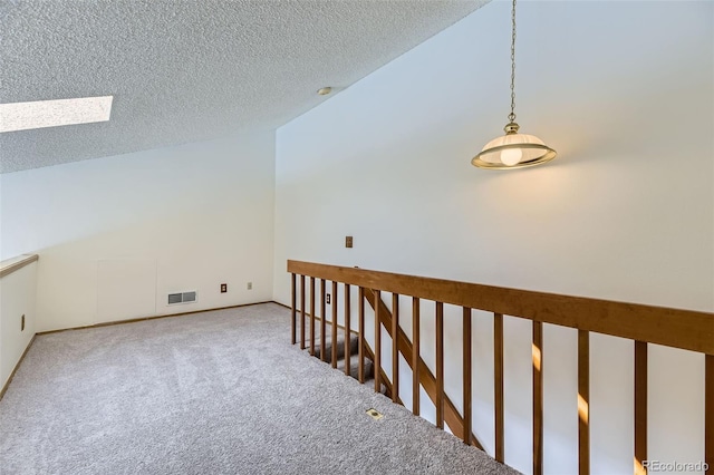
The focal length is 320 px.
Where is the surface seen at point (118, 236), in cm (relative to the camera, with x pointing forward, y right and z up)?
(362, -267, 1)

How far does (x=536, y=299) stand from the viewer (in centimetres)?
138

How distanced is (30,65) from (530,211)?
269cm

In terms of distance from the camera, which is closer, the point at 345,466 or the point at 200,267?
the point at 345,466

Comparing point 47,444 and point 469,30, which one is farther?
point 469,30

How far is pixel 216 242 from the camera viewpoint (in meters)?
4.32

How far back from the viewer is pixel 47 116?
2.05 metres

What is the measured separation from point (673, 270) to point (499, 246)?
2.80ft

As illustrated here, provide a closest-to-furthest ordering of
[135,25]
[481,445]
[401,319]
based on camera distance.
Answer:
[135,25], [481,445], [401,319]

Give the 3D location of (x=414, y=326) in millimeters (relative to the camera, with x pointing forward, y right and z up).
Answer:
(1868, 332, -512)

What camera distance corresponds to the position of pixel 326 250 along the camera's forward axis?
384 cm

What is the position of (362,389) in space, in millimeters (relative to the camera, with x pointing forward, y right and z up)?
(2123, 33, -1000)

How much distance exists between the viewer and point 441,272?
8.43 feet

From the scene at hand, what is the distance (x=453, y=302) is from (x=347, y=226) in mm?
2016

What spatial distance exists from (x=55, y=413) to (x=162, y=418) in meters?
0.65

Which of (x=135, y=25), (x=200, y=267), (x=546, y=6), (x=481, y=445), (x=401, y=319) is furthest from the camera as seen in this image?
(x=200, y=267)

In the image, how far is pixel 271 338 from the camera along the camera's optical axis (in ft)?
10.3

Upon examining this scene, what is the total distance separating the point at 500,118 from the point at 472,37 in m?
0.69

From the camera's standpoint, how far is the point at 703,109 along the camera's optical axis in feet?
4.81

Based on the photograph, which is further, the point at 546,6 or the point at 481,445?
the point at 481,445

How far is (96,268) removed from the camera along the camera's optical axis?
3.50 metres

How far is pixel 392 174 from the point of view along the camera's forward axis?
3004 mm

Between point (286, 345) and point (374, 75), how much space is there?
8.97ft
